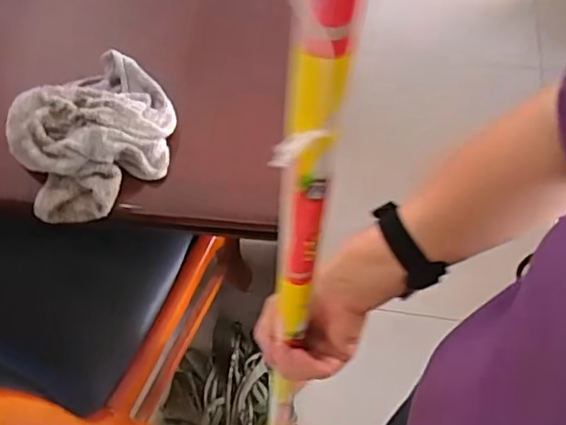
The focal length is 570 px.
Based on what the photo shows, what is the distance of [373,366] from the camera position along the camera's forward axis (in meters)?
1.237

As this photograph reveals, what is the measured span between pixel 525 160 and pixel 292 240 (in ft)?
0.616

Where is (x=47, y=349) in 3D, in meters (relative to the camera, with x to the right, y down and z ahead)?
(-0.434, 0.251, 1.031)

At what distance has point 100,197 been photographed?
24.83 inches

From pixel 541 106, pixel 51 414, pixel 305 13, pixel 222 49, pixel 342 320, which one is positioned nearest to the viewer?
pixel 305 13

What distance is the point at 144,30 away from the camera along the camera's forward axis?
86.5 cm

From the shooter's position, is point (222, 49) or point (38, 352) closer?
point (222, 49)

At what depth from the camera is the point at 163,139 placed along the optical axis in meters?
0.664

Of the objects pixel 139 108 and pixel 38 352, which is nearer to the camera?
pixel 139 108

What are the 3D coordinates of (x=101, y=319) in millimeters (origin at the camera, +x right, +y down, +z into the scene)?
(-344, 203, 1066)

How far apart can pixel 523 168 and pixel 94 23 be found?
27.09 inches

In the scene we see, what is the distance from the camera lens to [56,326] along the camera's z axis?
1040 millimetres

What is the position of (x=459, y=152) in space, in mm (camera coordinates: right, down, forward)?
(136, -46, 449)

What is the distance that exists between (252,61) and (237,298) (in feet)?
2.306

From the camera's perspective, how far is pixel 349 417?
4.109ft

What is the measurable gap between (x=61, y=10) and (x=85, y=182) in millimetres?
380

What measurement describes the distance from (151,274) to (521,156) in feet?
2.616

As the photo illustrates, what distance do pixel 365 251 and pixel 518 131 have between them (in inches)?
5.76

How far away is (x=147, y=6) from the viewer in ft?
2.767

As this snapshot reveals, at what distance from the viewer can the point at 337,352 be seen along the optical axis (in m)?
0.504

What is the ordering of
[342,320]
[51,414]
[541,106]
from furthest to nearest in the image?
[51,414], [342,320], [541,106]

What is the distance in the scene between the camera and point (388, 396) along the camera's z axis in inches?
48.91

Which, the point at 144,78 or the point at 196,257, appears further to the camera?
the point at 196,257
